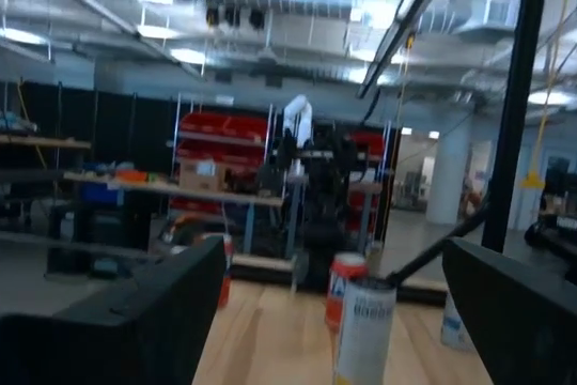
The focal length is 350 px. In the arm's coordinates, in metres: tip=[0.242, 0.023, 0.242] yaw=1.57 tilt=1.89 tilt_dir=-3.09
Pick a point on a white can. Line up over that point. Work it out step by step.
White can: pixel (369, 293)
Spot straight below the gripper: below the image
Offset right in the image ≈ 0.064 m
Offset up in the image ≈ 0.256 m
Image right, in the arm's axes = (cos(yaw), sin(yaw)) = (cos(1.57), sin(1.57)) = (0.001, 1.000)
Image up, in the arm's axes = (-sin(yaw), cos(yaw)) = (-1.000, 0.001)
Move = offset right · image right + offset up · image up = 0.064 · (0.001, 1.000) + 0.256 · (-1.000, 0.001) = (-0.256, 0.064) m
Target = tip + move = (0.242, 0.023) + (-0.256, 0.064) = (-0.014, 0.087) m
Distance to move = √((-0.256)² + 0.064²) = 0.264 m
Lined up already (within 0.02 m)? 0.264 ≥ 0.02, so no
